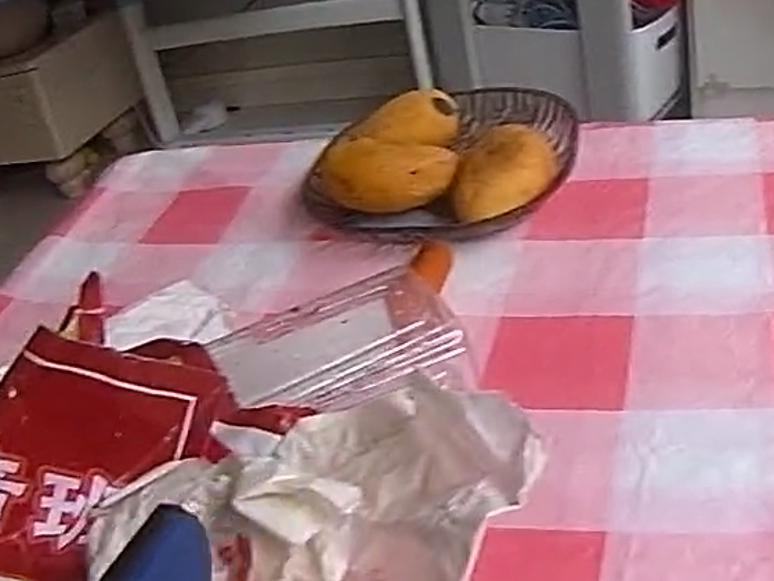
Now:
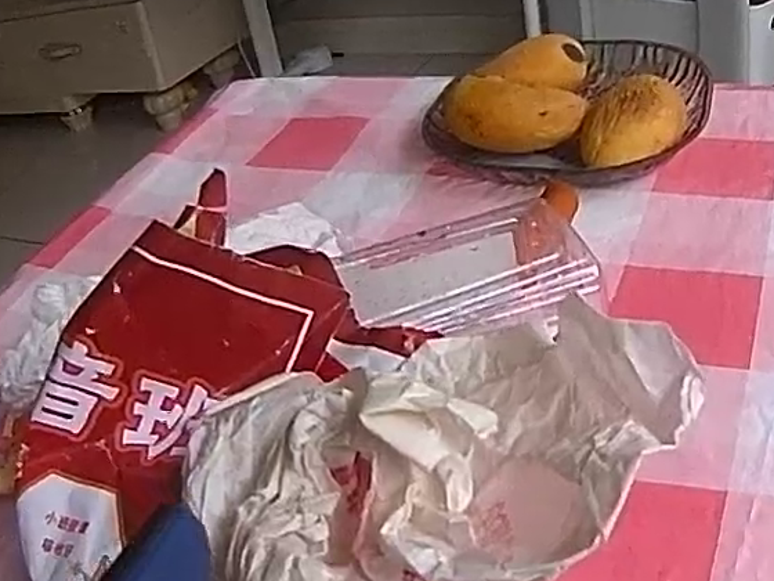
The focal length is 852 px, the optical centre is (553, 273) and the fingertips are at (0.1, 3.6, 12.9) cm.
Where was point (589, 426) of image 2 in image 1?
[446, 491]
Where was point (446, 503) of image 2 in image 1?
[322, 574]
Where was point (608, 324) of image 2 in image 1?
[453, 396]
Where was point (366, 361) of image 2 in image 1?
[246, 443]
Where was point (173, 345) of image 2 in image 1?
[70, 440]
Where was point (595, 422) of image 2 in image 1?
[452, 487]
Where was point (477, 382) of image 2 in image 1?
[347, 456]
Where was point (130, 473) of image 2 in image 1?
[44, 563]
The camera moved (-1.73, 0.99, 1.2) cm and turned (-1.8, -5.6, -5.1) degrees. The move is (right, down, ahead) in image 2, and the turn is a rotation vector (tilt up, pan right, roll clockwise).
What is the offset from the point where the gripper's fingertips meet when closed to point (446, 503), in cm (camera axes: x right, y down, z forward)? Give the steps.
Match in image 1: (322, 574)
Lens distortion: too large to triangulate
Estimated depth ≈ 16.3 cm
Right of the camera = (x − centre x) × depth ÷ focal length = (446 − 553) × 16.3 ÷ 852 = -2.0 cm
Down from the camera = (y − centre y) × depth ÷ focal length = (503 − 273) × 16.3 ÷ 852 = 4.4 cm
Offset = (right, down, depth) − fingertips = (-2.0, 4.4, 16.3) − (0.1, 3.6, 12.9) = (-2.1, 0.8, 3.4) cm
Would closing now pinch that exact spot? no
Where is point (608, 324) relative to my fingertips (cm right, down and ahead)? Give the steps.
Match in image 1: (453, 396)
Lens distortion: small
Without the rotation = (453, 396) rotated by (1.8, 5.6, 5.1) degrees = (528, 362)
Parallax in x = 528 − 608 = -80 px
Pixels from centre = 528 − 553 = -25 px
Depth = (focal length × move right − pixels from centre × move ahead) ÷ parallax = (852 × (-1.73) − (-25) × 1.2) ÷ (-80) = (-1473.96 − (-30)) ÷ (-80) = -1443.96 ÷ (-80) = 18.0 cm
Right of the camera = (x − centre x) × depth ÷ focal length = (608 − 553) × 18.0 ÷ 852 = 1.2 cm
Down from the camera = (y − centre y) × depth ÷ focal length = (324 − 273) × 18.0 ÷ 852 = 1.1 cm
Offset = (right, down, depth) − fingertips = (1.2, 1.1, 18.0) − (0.1, 3.6, 12.9) = (1.1, -2.5, 5.1) cm
Would closing now pinch that exact spot? no
